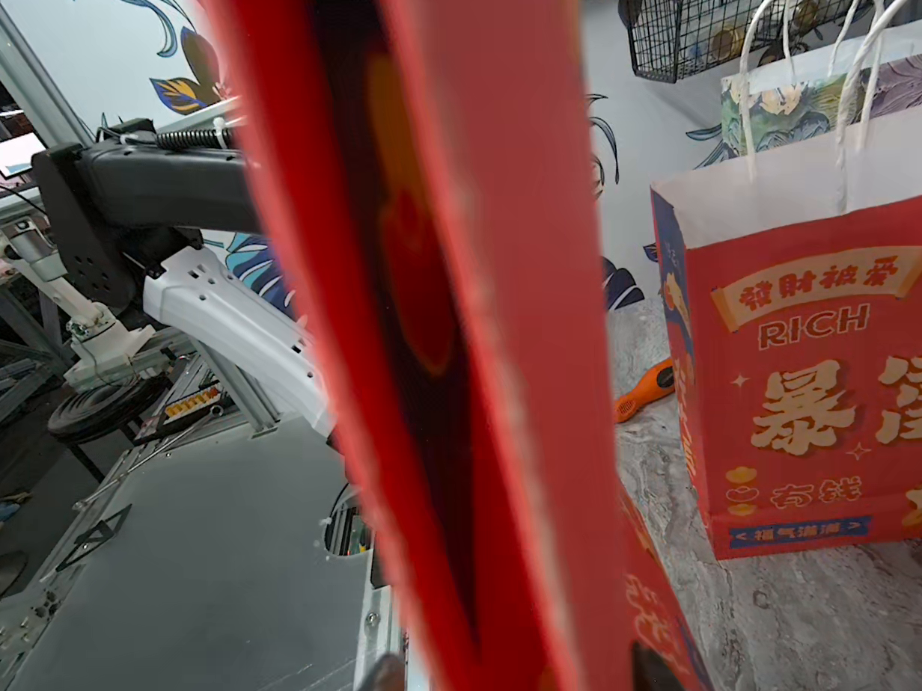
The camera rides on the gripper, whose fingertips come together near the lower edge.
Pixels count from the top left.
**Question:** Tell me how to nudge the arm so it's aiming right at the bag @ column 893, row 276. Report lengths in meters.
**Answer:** 0.195 to the right and 0.023 up

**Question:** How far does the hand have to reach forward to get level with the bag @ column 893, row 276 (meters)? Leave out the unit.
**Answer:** 0.202

